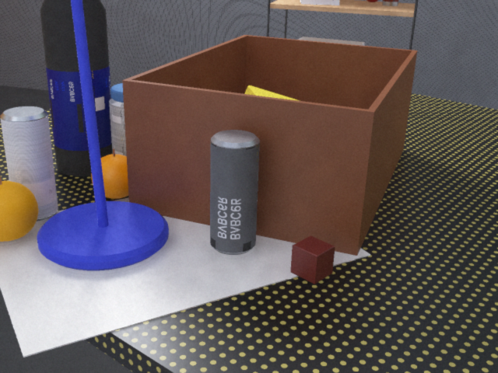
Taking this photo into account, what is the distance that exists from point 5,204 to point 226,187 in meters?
0.24

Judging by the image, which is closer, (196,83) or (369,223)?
(369,223)

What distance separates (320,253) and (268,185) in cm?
11.6

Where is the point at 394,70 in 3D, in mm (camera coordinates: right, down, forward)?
(239, -191, 969)

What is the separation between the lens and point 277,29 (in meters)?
3.77

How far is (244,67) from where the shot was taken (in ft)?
3.46

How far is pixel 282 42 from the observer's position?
3.344 feet

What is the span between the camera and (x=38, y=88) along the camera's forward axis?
4419 mm

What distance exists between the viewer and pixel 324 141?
638mm

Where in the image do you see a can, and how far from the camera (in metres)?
[233,191], 0.632 metres

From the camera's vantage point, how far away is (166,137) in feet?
2.33

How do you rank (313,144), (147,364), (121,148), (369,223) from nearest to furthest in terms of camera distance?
1. (147,364)
2. (313,144)
3. (369,223)
4. (121,148)

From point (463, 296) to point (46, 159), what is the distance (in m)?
0.50

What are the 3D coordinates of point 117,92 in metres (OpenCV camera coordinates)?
(-0.183, -0.132, 0.823)

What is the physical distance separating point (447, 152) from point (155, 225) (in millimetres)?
567

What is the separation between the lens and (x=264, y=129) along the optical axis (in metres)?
0.66

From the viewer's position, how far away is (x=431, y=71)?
361.1 centimetres

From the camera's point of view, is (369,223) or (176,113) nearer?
(176,113)
